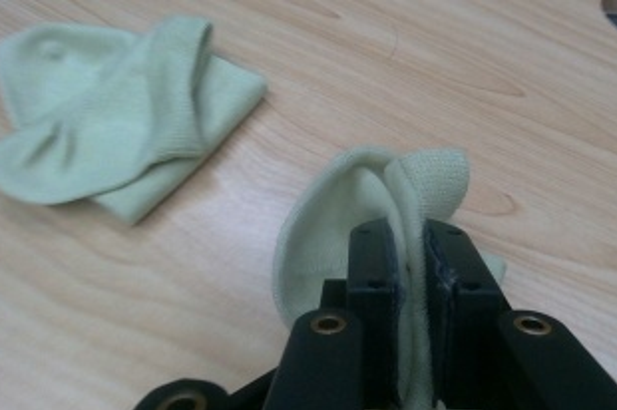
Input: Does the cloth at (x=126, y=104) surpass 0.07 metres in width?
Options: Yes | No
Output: Yes
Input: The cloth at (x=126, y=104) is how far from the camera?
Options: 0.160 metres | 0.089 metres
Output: 0.160 metres
